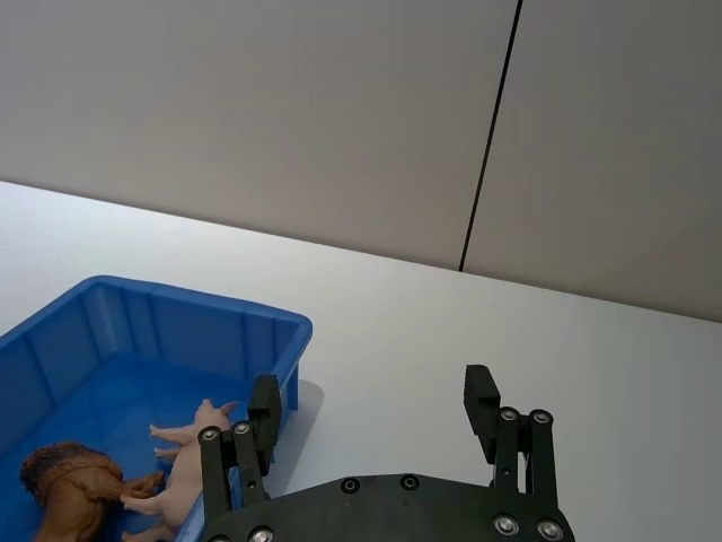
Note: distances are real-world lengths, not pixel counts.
Between the spot at pixel column 410, row 143 and the spot at pixel column 345, row 270, the distance is one hundred fifty-six millimetres.
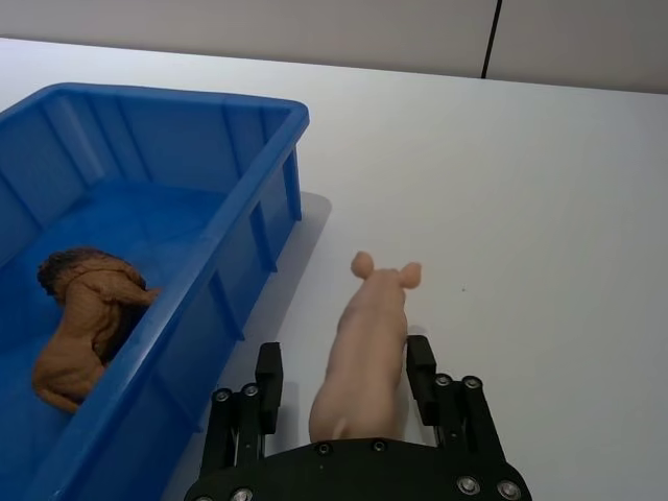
Between the pink doll seen at column 367, row 338 and the brown doll seen at column 89, row 314, the distance is one hundred twenty-three millimetres.
